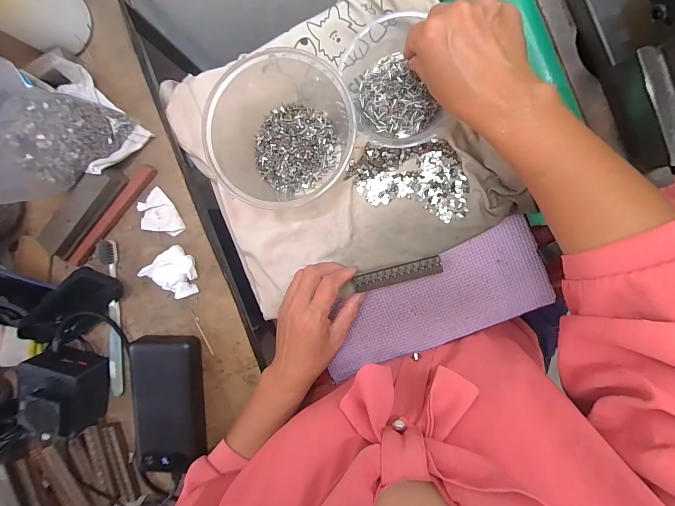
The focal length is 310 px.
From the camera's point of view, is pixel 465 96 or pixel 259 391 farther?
pixel 259 391

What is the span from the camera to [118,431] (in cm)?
37.3

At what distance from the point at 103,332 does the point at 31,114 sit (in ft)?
0.815

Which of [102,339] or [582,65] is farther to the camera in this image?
[102,339]

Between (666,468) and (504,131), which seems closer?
(666,468)

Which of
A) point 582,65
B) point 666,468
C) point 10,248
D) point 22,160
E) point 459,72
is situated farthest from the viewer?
point 10,248

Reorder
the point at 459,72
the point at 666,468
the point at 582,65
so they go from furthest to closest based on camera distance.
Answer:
the point at 582,65
the point at 459,72
the point at 666,468

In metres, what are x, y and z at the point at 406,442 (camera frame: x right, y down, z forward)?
(0.047, 0.128, 0.211)

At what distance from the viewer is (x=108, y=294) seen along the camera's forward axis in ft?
1.144

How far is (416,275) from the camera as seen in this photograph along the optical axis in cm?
34.5

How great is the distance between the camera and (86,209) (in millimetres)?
327

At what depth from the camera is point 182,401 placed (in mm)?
351

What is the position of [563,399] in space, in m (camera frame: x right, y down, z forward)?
(0.175, 0.114, 0.241)

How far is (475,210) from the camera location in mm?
332

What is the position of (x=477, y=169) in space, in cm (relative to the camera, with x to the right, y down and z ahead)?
(14.6, -8.7, 32.4)

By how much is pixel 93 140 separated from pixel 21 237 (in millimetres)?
170

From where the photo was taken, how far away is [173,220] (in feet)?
1.131

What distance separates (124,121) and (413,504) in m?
0.426

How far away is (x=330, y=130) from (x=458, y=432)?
12.31 inches

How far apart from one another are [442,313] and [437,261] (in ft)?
0.207

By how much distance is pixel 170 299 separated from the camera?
35.4 centimetres

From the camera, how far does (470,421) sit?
0.233m

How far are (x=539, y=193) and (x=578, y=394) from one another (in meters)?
0.163
